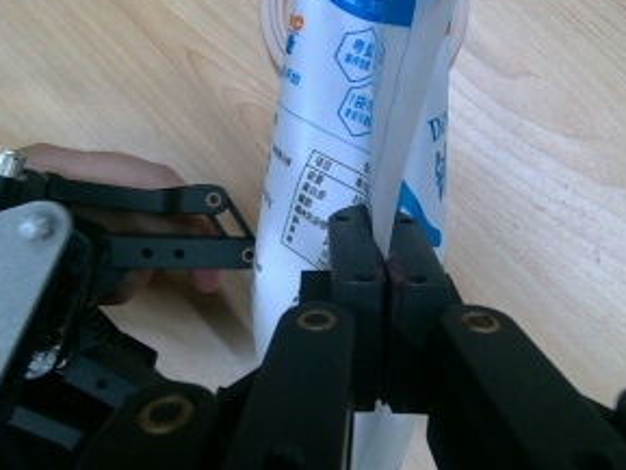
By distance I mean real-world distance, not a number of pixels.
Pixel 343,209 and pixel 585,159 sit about 8 in from each other.
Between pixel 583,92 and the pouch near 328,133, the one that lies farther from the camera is pixel 583,92.
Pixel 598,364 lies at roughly 10 in from the camera.
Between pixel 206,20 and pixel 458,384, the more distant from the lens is pixel 206,20.
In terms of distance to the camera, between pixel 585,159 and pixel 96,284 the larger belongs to pixel 585,159.
